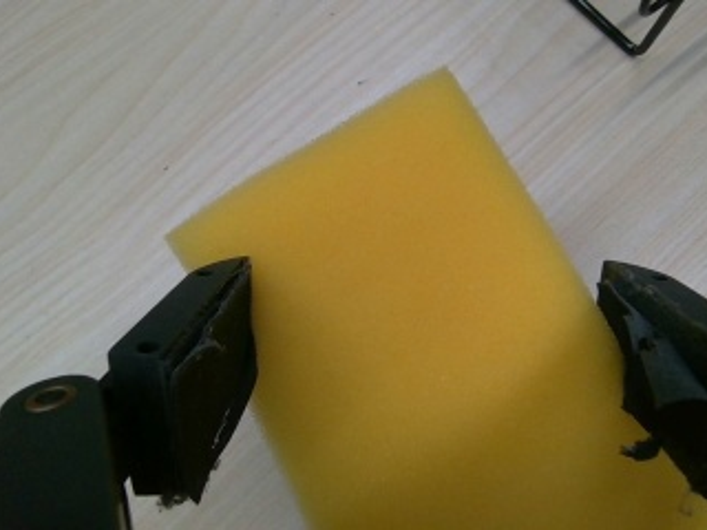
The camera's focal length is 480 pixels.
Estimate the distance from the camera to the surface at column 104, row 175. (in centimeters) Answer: 21.3
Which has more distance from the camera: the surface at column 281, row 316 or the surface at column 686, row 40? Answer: surface at column 686, row 40
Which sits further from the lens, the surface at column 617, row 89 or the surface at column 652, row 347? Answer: surface at column 617, row 89
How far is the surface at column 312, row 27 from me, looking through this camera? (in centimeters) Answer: 22.2
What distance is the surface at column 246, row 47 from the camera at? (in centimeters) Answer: 22.2
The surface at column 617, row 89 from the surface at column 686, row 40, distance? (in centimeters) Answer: 4.0
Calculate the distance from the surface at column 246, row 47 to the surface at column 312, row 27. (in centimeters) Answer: 3.2
